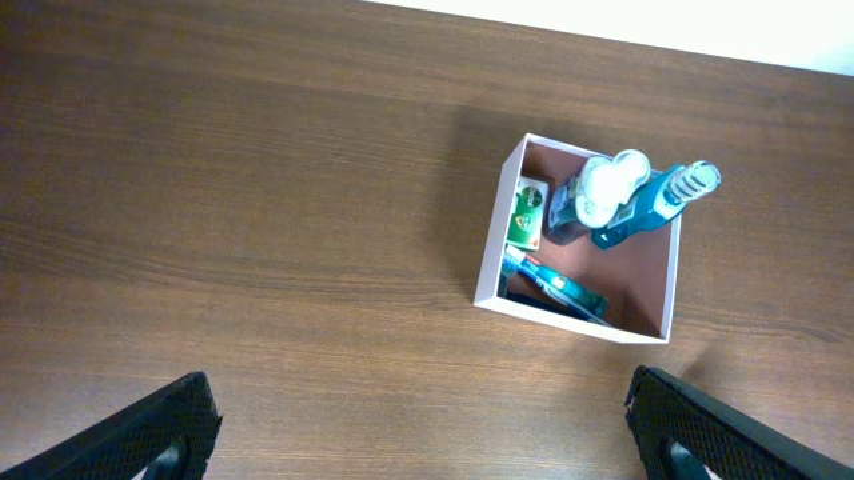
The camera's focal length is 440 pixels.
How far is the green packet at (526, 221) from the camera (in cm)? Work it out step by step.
Actual span ≈ 8.8 cm
Endpoints: (521, 248), (534, 181)
Span in pixels = √((534 - 521)² + (248 - 181)²) = 68 px
Distance from the camera = focal length · actual span / span in pixels = 440 · 8.8 / 68 = 56.9 cm
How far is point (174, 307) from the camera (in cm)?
48.5
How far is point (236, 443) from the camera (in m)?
0.46
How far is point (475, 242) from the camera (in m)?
0.55
